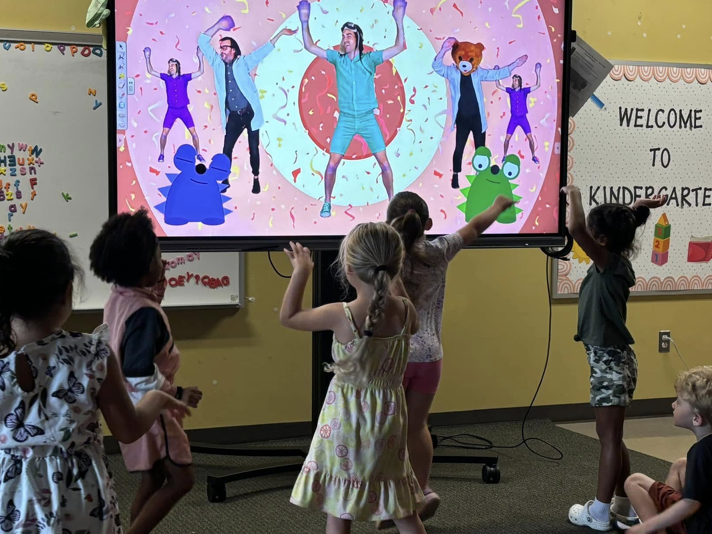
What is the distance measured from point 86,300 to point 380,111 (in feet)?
4.96

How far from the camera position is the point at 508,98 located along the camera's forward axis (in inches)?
133

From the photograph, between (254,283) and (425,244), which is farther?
(254,283)

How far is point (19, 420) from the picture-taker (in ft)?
4.79

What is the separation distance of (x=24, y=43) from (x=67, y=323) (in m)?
1.18

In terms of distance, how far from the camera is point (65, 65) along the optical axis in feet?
11.9

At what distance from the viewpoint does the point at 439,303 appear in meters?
2.90

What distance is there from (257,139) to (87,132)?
99 centimetres

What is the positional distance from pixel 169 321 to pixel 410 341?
1.61m

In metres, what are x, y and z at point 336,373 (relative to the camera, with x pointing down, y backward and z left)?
(0.27, -2.18, 0.05)

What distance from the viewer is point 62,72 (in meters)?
3.61

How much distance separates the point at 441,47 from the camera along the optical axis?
3.29 meters

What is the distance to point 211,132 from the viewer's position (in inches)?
119

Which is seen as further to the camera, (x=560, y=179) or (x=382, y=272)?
(x=560, y=179)

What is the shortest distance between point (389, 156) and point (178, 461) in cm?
146

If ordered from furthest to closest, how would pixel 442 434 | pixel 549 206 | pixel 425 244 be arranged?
1. pixel 442 434
2. pixel 549 206
3. pixel 425 244

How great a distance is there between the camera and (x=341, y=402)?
2.16 meters

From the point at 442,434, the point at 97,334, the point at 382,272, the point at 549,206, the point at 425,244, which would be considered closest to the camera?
the point at 97,334

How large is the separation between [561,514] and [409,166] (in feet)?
4.52

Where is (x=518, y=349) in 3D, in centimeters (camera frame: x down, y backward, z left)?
(43, -453, -85)

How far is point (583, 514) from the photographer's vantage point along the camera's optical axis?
2985mm

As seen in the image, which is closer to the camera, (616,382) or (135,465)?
(135,465)

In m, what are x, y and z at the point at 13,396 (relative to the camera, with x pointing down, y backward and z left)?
(0.22, -1.45, 0.58)
